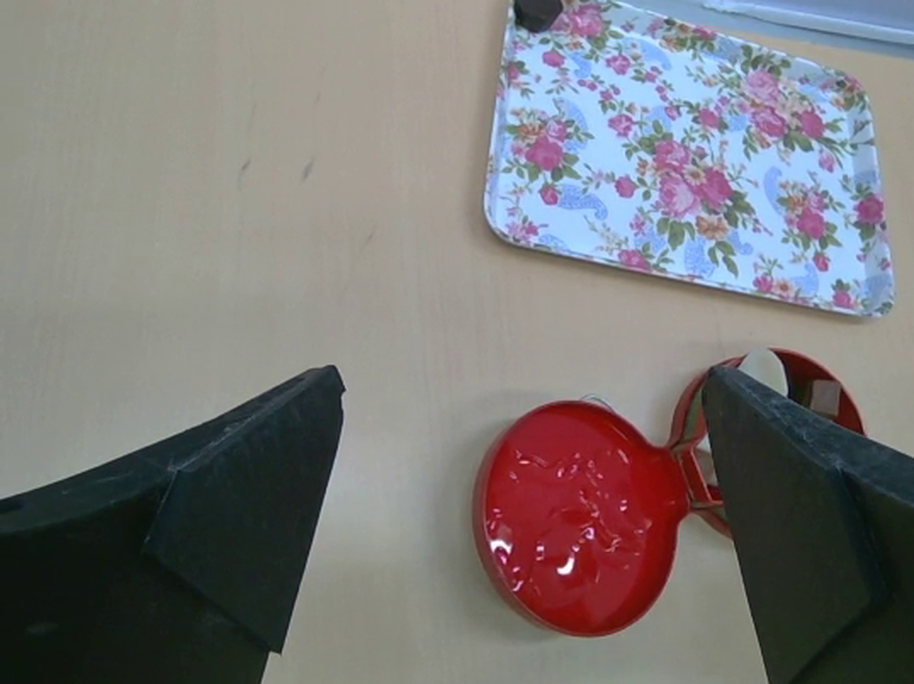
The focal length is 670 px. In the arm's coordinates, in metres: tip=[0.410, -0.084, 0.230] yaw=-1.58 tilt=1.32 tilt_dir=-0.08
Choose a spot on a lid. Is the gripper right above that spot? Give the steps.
Lid: at (580, 499)
Spot straight below the gripper: (416, 504)
Error right in the picture ≈ 0.079 m
Error up in the picture ≈ 0.003 m
Picture right, in the arm's axes = (cos(yaw), sin(yaw)) = (cos(-1.58), sin(-1.58)) = (-0.009, -1.000)
Picture up, in the arm's axes = (-sin(yaw), cos(yaw)) = (1.000, -0.009)
Move = error right × picture right + error up × picture up = 0.079 × (-0.009, -1.000) + 0.003 × (1.000, -0.009) = (0.002, -0.079) m
Target = tip + move = (0.410, -0.084) + (0.002, -0.079) = (0.412, -0.163) m
Length of the move = √(0.002² + (-0.079)²) = 0.079 m
Lined up (within 0.02 m)? 0.079 ≥ 0.02, so no
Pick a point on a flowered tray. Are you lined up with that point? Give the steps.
Flowered tray: at (666, 148)
Spot straight below the gripper: (416, 504)
Error right in the picture ≈ 0.150 m
Error up in the picture ≈ 0.241 m
Picture right, in the arm's axes = (cos(yaw), sin(yaw)) = (cos(-1.58), sin(-1.58)) = (-0.009, -1.000)
Picture up, in the arm's axes = (-sin(yaw), cos(yaw)) = (1.000, -0.009)
Move = error right × picture right + error up × picture up = 0.150 × (-0.009, -1.000) + 0.241 × (1.000, -0.009) = (0.240, -0.152) m
Target = tip + move = (0.410, -0.084) + (0.240, -0.152) = (0.650, -0.236) m
Length of the move = √(0.240² + (-0.152)²) = 0.284 m
Lined up (within 0.02 m)? 0.284 ≥ 0.02, so no
